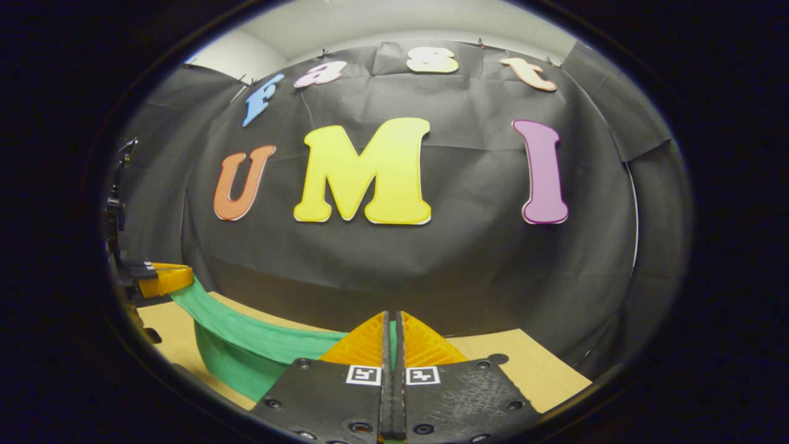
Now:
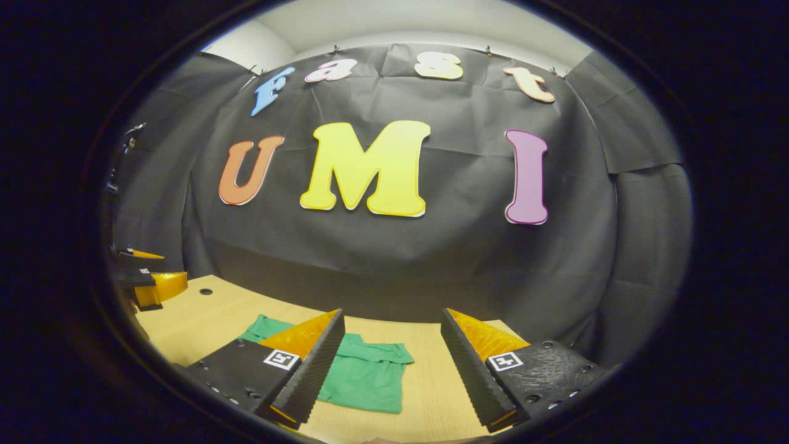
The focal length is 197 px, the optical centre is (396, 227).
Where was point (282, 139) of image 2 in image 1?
[274, 148]
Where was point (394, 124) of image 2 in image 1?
[389, 123]
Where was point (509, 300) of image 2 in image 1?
[530, 308]
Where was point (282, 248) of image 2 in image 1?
[278, 264]
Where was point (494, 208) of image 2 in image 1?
[509, 208]
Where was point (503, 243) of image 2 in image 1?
[522, 246]
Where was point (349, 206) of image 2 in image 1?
[345, 216]
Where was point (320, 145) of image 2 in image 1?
[311, 151]
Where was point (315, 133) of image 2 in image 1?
[306, 139]
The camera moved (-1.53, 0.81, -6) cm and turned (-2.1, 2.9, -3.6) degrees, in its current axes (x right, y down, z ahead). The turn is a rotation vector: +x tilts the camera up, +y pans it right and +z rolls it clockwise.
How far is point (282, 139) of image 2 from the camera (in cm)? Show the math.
In image 1: (274, 148)
Lens distortion: too large to triangulate
Estimated depth ≈ 54.8 cm
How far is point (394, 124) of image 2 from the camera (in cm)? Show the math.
In image 1: (389, 123)
Lens distortion: too large to triangulate
Estimated depth ≈ 51.8 cm
